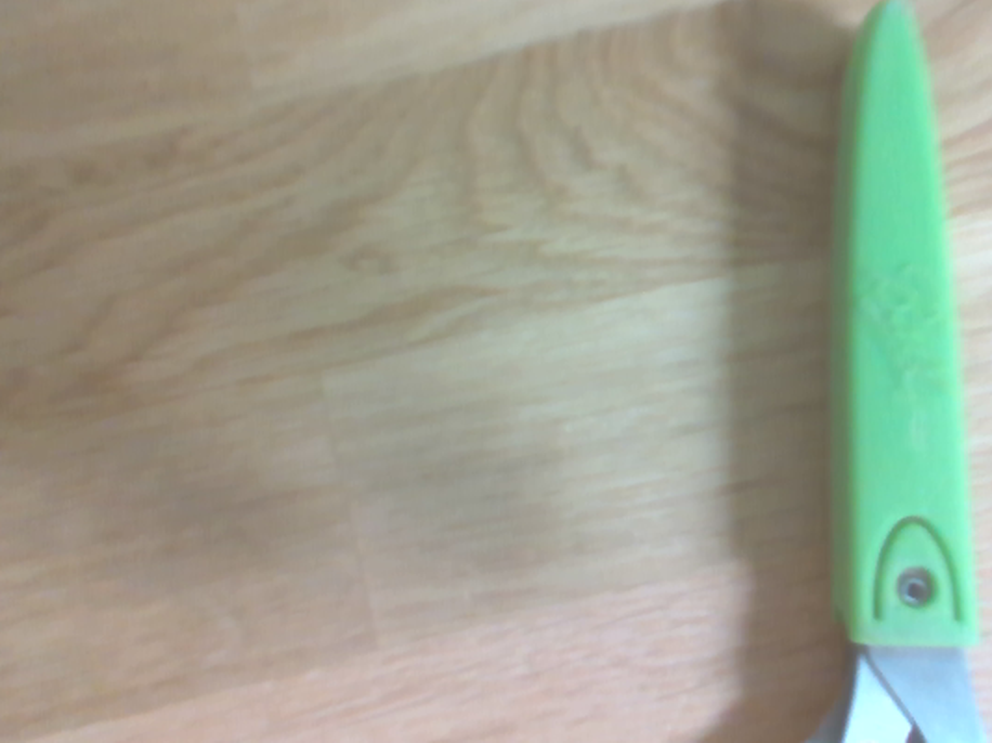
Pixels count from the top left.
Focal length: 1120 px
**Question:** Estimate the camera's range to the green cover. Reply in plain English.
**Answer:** In this image, the depth of the green cover is roughly 7.1 inches.

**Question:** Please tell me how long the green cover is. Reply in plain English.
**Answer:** Tip to tip, the green cover measures about 4.1 inches.

